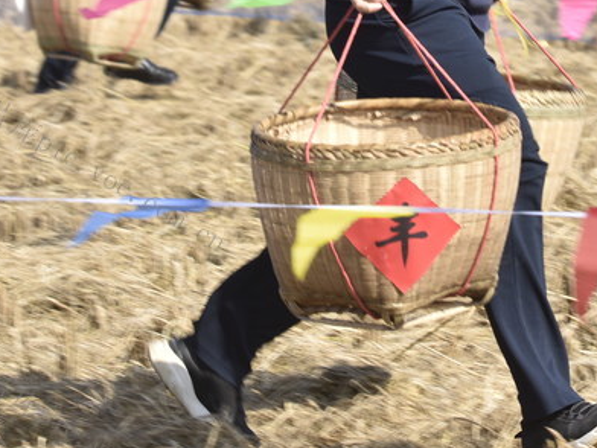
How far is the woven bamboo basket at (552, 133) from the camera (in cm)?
946.1
